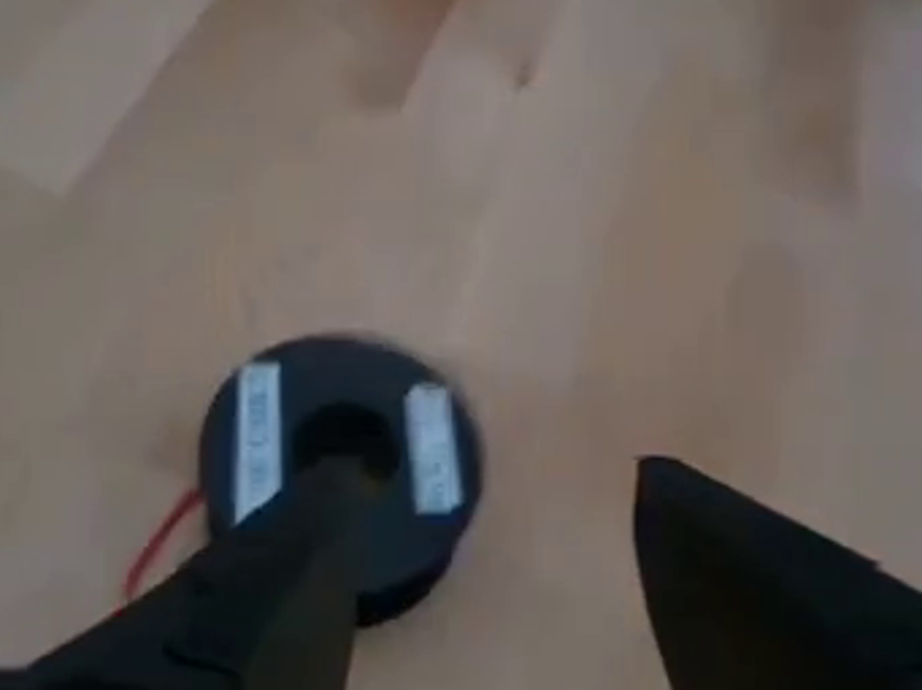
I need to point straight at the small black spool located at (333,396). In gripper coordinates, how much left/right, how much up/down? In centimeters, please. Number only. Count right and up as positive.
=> -3.1, -3.2
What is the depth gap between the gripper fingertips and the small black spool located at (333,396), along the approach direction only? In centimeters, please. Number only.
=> 10.2
